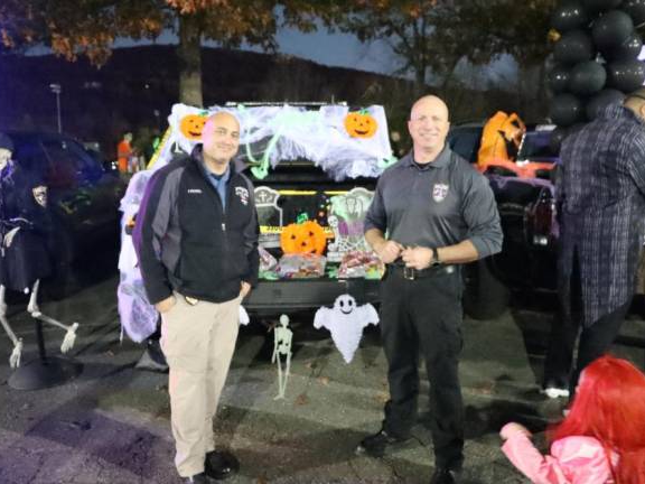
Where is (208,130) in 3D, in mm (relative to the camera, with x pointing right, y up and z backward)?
(-530, 520, -2912)

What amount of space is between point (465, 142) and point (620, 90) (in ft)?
9.36

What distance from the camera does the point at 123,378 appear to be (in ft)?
14.8

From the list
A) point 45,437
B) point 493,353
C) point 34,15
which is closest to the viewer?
point 45,437

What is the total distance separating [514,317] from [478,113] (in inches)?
692

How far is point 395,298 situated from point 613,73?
4021 mm

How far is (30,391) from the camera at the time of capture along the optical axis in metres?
4.28

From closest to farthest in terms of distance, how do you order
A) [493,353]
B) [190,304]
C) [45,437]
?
1. [190,304]
2. [45,437]
3. [493,353]

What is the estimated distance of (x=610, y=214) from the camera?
3.36 m

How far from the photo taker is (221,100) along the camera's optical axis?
32.5 metres

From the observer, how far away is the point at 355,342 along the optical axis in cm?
420

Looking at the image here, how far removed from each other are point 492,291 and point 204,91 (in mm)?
30823

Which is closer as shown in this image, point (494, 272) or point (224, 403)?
point (224, 403)

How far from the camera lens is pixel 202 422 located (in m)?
3.05

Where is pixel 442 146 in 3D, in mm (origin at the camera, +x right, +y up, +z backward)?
(575, 458, -2997)

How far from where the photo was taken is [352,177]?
4901 mm

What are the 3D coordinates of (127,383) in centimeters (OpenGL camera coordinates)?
(-138, -100, -441)

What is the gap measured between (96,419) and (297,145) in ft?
8.25

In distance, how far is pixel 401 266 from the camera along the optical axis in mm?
3057

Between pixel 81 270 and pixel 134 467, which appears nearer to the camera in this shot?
pixel 134 467

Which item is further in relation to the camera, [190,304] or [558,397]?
[558,397]

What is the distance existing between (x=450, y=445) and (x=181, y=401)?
1.33 metres

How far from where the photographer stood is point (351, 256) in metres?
4.64
